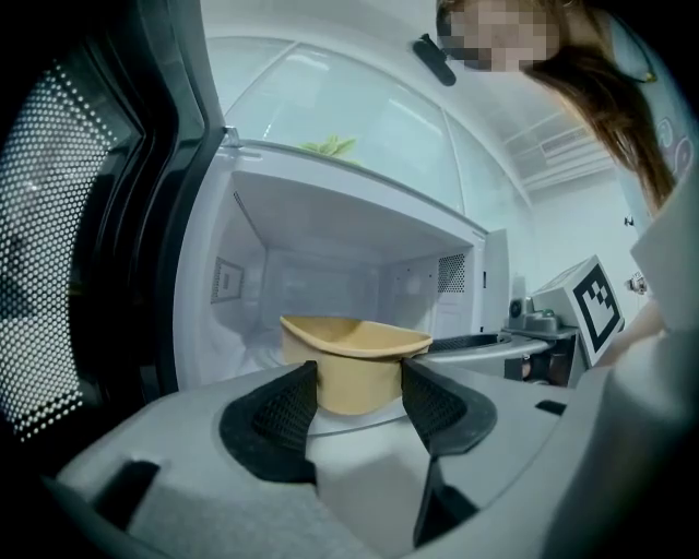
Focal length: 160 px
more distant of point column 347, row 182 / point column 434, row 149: point column 434, row 149
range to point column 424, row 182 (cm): 59.6
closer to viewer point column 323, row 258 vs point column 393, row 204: point column 393, row 204
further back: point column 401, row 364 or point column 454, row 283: point column 454, row 283
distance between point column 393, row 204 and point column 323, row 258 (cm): 24.5
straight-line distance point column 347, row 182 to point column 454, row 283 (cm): 19.2
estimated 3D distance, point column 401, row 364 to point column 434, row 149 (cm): 99.2
